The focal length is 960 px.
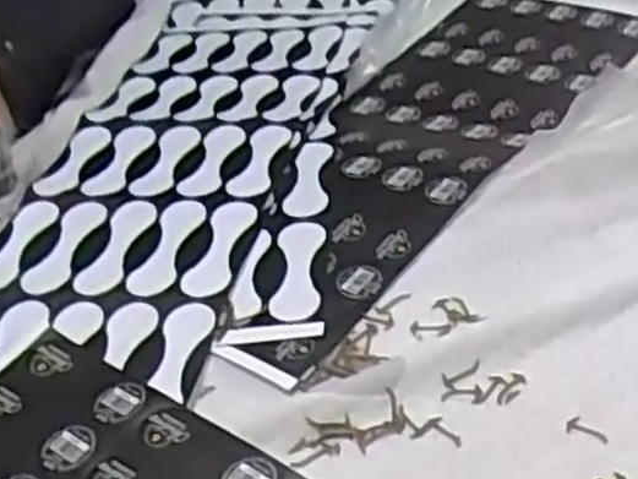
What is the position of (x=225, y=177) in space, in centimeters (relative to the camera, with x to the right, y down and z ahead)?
(-5.2, -3.5, 55.7)

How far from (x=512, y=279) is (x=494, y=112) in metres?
0.169

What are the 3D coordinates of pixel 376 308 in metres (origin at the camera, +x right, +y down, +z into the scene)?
(0.028, 0.033, 0.462)

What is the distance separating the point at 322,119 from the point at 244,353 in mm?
206

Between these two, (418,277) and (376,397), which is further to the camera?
(418,277)

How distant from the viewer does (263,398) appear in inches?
16.74

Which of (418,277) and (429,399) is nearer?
(429,399)

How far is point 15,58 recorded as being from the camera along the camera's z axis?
678 millimetres

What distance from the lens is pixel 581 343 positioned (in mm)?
420

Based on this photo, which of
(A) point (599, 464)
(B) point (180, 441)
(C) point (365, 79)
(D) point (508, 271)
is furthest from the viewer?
(C) point (365, 79)

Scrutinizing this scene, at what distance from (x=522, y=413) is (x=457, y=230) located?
0.405ft

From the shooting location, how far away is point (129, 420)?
1.393 feet

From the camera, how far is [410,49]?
674mm

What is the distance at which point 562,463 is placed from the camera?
378mm

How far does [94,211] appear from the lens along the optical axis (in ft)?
1.804

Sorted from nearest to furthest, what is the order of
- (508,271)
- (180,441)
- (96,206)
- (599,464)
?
(599,464) → (180,441) → (508,271) → (96,206)

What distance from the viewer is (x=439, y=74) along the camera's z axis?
648 millimetres

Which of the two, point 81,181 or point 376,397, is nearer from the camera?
point 376,397

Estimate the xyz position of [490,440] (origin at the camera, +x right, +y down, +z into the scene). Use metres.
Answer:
(0.071, 0.084, 0.392)

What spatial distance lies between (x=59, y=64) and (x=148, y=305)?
292 mm

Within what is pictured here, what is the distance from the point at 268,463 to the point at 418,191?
18.9 centimetres

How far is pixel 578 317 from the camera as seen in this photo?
0.430 meters

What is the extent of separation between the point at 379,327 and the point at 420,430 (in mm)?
65
